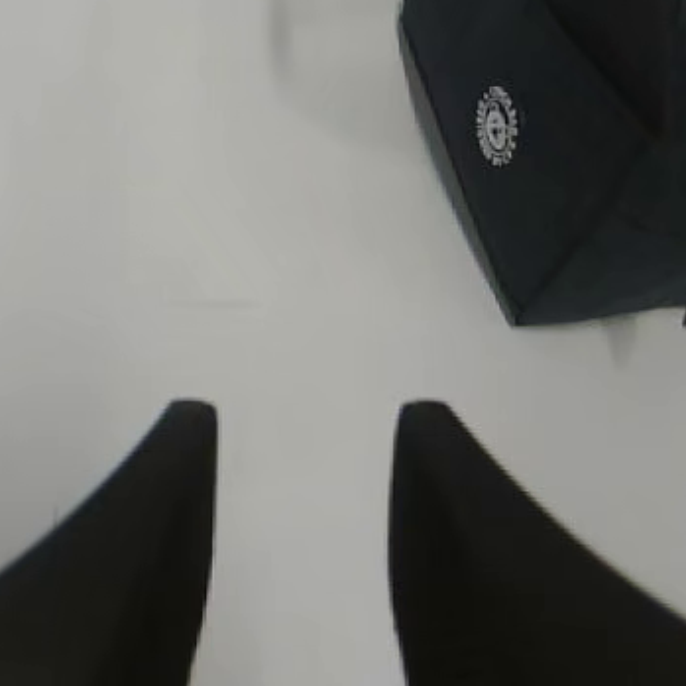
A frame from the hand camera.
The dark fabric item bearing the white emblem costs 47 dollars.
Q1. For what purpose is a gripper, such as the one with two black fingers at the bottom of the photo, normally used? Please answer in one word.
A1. Grasping

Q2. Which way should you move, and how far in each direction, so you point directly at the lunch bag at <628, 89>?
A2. Right: 109 mm, then up: 0 mm.

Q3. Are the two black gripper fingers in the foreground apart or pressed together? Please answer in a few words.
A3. They are apart.

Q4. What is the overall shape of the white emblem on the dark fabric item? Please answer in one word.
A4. Round

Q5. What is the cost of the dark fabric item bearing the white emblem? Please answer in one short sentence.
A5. The item costs 47 dollars.

